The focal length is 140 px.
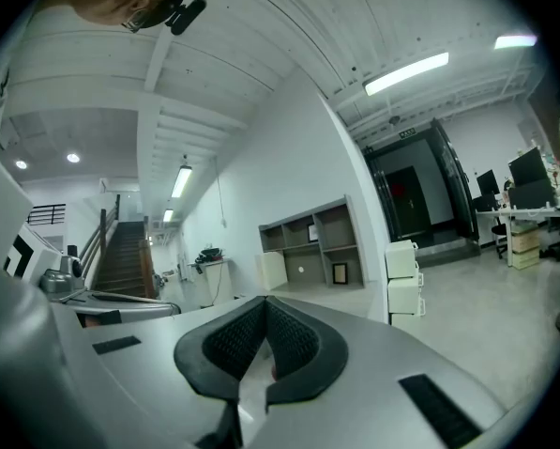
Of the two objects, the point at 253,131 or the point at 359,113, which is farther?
the point at 359,113

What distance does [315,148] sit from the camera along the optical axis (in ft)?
3.406

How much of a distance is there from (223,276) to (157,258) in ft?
11.463

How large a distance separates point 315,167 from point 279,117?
0.729 meters

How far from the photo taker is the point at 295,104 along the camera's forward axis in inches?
43.86

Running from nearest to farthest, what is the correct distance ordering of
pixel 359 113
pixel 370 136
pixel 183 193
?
pixel 359 113 < pixel 370 136 < pixel 183 193

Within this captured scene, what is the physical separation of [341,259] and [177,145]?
97.65 inches

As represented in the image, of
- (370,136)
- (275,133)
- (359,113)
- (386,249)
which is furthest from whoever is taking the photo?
(370,136)

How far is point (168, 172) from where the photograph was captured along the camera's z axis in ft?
6.920

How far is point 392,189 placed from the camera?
2.640 meters

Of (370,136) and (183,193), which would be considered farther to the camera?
(183,193)

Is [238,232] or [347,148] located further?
[238,232]

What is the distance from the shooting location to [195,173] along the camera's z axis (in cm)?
248.1

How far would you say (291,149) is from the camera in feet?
3.887

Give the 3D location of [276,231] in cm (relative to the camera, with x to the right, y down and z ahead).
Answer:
(-3.5, 6.7, 134.4)

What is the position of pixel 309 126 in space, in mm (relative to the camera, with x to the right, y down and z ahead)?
(252, -819, 1054)

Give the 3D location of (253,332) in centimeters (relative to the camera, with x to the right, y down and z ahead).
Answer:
(-1.7, 7.5, 8.4)

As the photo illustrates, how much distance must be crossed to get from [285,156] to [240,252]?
49.11 inches

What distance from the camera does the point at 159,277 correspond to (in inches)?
125.84

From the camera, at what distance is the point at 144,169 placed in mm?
1577

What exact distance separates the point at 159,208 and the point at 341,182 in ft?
14.725

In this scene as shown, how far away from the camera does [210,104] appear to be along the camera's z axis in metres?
1.218

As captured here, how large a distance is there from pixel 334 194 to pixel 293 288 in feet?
2.495
